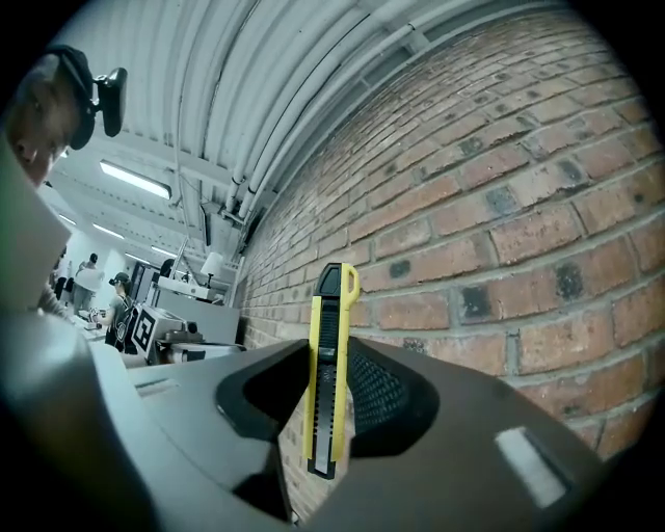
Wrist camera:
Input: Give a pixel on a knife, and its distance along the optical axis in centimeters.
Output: <329, 364>, 10.0 cm
